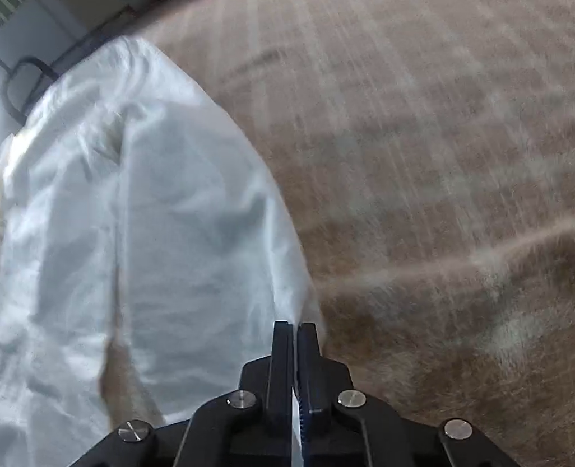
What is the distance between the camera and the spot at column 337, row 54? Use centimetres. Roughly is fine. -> about 22 centimetres
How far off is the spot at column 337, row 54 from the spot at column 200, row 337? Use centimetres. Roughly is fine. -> about 20 centimetres
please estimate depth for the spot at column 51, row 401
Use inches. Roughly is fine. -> about 7 inches
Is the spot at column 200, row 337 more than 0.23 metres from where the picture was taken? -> no
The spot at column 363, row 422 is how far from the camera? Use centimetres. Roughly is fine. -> about 7 centimetres
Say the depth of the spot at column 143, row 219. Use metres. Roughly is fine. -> about 0.18 metres
